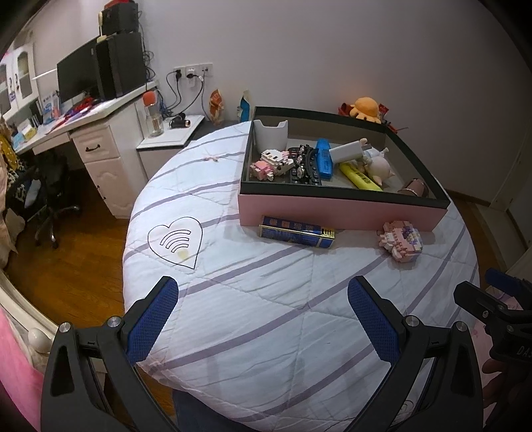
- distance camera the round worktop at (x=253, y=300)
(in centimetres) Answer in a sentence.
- The depth of the round worktop at (x=253, y=300) is 17.0 cm.
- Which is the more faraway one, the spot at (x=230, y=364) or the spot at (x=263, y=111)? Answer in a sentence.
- Out of the spot at (x=230, y=364) and the spot at (x=263, y=111), the one further from the camera is the spot at (x=263, y=111).
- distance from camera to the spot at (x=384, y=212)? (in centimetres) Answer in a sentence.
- The distance from the camera to the spot at (x=384, y=212) is 20.5 cm.
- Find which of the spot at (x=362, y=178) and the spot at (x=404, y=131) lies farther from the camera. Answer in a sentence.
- Between the spot at (x=362, y=178) and the spot at (x=404, y=131), the more distant from the lens is the spot at (x=404, y=131).
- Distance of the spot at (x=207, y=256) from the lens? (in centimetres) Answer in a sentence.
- Looking through the camera, the spot at (x=207, y=256) is about 19.6 cm away.
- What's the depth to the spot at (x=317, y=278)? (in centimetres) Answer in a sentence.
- The spot at (x=317, y=278) has a depth from the camera of 18.6 cm.
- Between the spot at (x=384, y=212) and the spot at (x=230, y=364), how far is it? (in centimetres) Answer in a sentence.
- The spot at (x=230, y=364) and the spot at (x=384, y=212) are 21.8 cm apart.
